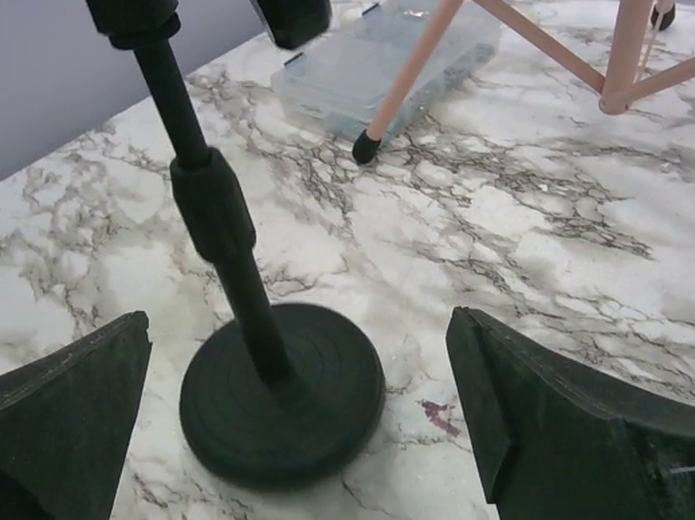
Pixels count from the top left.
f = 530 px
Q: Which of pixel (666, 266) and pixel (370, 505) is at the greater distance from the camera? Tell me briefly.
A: The farther one is pixel (666, 266).
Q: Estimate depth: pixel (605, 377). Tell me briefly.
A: 9.5 centimeters, roughly.
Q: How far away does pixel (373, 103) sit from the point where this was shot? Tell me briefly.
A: Somewhere near 43.7 centimeters.
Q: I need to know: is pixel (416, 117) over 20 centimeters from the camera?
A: yes
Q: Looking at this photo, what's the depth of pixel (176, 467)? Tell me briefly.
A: Approximately 29.1 centimeters.
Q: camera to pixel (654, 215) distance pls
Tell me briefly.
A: Somewhere near 35.7 centimeters.
